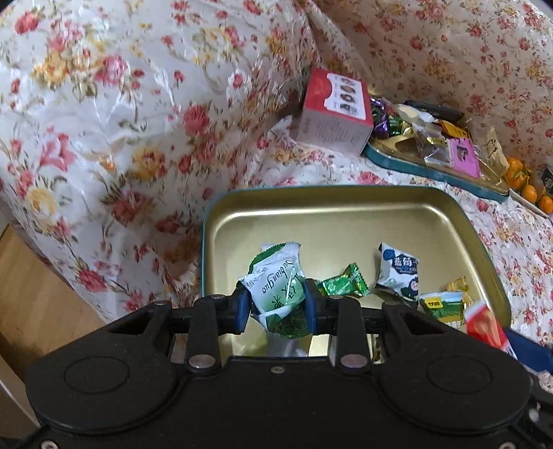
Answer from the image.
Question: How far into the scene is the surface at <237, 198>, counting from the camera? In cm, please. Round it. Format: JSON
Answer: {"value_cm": 25}

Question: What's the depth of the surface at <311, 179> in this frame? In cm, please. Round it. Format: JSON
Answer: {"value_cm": 31}

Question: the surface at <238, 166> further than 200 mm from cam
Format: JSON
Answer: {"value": true}

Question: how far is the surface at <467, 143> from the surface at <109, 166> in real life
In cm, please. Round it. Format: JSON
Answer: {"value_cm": 48}

